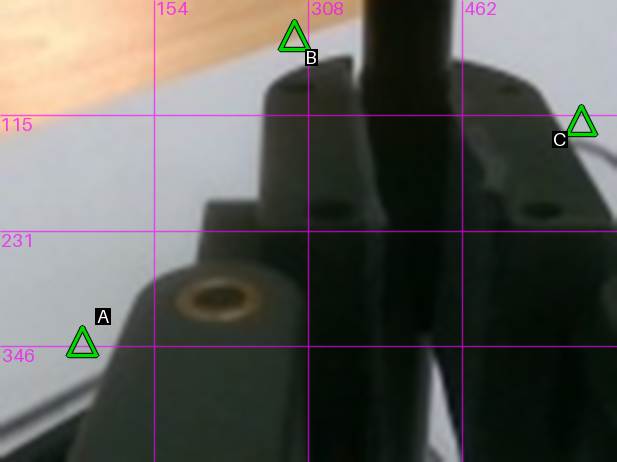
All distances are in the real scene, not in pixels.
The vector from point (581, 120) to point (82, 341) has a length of 16 centimetres.
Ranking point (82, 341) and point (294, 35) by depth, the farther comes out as point (294, 35).
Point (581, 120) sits 30 centimetres from the camera.
